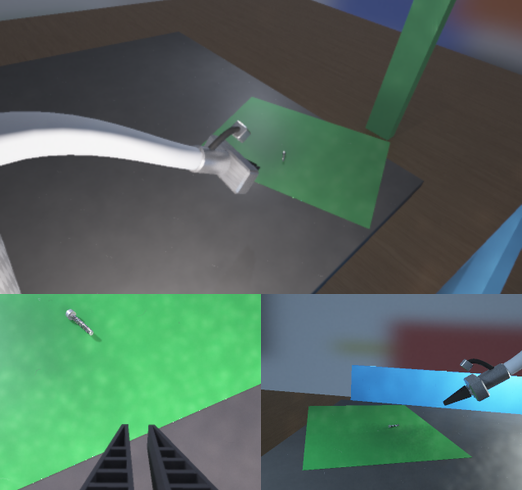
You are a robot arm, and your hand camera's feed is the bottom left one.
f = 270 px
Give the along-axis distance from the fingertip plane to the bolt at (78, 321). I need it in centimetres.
The bolt at (78, 321) lies ahead of the gripper tips, along the gripper axis, by 15.9 centimetres.

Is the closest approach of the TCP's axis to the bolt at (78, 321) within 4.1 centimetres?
No

